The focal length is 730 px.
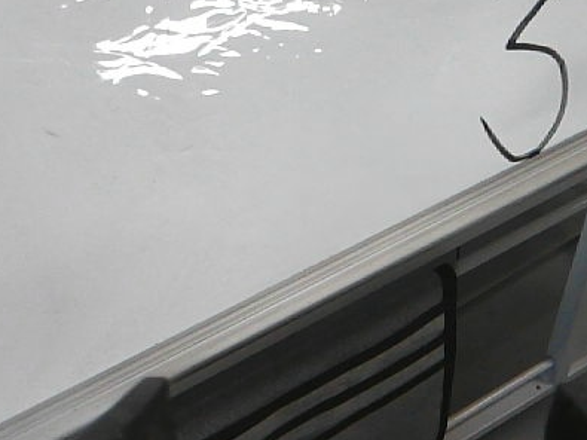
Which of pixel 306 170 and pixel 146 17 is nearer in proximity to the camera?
pixel 146 17

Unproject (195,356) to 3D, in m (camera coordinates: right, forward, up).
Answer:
(-0.044, 0.340, -0.062)

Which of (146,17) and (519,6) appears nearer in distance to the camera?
(146,17)

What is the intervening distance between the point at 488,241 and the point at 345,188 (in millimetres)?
173

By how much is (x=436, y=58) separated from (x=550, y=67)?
6.7 centimetres

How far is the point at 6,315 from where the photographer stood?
315mm

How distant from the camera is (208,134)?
327 mm

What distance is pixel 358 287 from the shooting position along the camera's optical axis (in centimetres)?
36.5

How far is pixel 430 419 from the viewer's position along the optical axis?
2.035 feet

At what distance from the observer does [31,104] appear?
305 mm

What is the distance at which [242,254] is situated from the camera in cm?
34.2

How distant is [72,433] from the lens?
0.328 m

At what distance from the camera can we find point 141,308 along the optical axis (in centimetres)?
33.1

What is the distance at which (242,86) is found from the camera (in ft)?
1.078

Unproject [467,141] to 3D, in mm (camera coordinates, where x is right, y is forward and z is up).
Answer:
(88, 367, 40)

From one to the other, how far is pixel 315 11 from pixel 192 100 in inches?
2.72

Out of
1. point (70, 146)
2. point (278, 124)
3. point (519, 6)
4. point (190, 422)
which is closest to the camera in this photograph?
point (70, 146)

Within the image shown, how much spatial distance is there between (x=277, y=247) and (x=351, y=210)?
0.133 feet

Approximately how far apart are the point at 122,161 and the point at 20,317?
77 millimetres

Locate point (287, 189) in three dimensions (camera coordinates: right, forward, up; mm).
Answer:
(-3, 343, 14)

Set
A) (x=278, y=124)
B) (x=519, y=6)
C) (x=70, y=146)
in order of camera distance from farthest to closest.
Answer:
(x=519, y=6) > (x=278, y=124) > (x=70, y=146)

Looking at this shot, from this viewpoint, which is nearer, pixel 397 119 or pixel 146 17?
pixel 146 17

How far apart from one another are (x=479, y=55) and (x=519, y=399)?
1.567 ft
